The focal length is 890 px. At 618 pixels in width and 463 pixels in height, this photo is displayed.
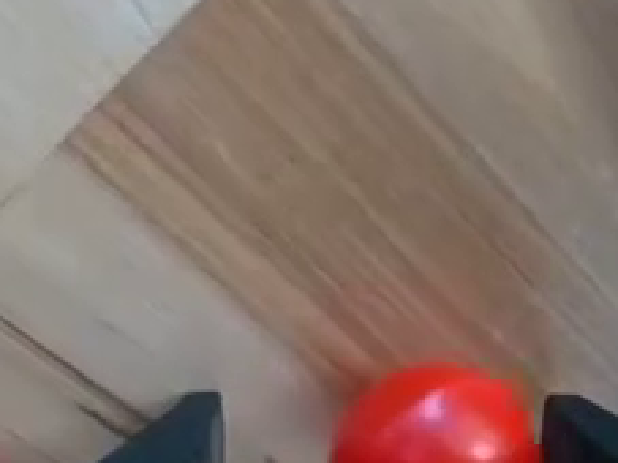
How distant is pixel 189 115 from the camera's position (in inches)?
3.70

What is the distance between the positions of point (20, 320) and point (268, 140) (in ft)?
0.115

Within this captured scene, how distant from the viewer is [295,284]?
0.103 m

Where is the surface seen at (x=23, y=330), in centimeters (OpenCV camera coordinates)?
(-3.3, 1.2, 10.1)

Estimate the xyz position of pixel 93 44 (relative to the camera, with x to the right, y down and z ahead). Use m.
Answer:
(-0.022, -0.019, 0.090)

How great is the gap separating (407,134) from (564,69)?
1.9 cm

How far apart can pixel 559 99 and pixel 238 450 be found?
0.057 metres

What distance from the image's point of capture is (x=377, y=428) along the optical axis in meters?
0.100

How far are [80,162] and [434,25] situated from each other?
0.131ft

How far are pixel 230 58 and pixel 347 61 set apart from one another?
12 mm

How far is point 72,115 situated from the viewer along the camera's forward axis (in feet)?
0.304

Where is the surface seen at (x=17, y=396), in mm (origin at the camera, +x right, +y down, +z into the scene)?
(-35, 20, 104)

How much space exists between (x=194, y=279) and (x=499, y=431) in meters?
0.039

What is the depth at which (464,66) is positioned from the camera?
0.096 metres

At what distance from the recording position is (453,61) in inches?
3.75

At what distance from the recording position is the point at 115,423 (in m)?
0.107

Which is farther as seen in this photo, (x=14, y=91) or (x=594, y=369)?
(x=594, y=369)

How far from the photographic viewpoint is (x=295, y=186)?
0.098 meters

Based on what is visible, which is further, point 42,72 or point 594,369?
point 594,369

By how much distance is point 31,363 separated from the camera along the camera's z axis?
0.103m
